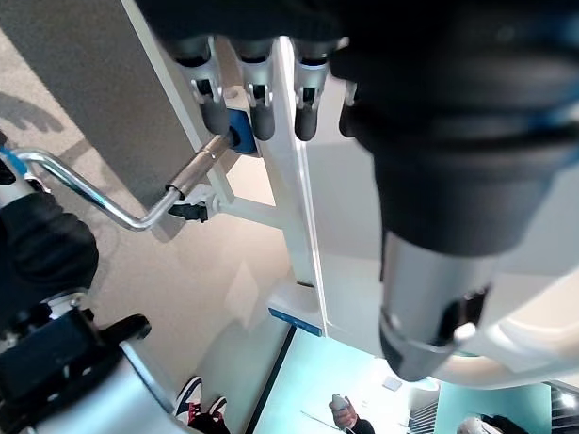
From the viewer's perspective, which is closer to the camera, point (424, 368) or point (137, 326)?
point (424, 368)

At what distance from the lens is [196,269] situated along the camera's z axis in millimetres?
819

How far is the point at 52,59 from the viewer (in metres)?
0.443

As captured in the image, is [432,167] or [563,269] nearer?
[432,167]

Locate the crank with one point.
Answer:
(100, 194)

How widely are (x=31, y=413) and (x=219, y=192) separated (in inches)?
21.08

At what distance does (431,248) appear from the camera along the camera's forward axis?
65 millimetres

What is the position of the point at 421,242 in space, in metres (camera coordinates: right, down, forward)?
(0.030, 0.006, 0.066)

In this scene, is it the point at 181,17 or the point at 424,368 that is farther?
the point at 424,368

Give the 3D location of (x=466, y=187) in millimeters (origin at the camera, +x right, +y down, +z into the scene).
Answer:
(32, -5, 54)

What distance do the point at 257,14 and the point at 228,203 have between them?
610mm

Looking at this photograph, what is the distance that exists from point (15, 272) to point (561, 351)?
1.315ft

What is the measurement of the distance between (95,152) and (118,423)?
1.675ft

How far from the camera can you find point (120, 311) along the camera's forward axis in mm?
638

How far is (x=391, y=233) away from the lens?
0.236 ft

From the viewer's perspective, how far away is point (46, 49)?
0.434 meters

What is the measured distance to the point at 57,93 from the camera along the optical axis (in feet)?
1.500

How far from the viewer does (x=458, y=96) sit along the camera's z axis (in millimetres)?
47
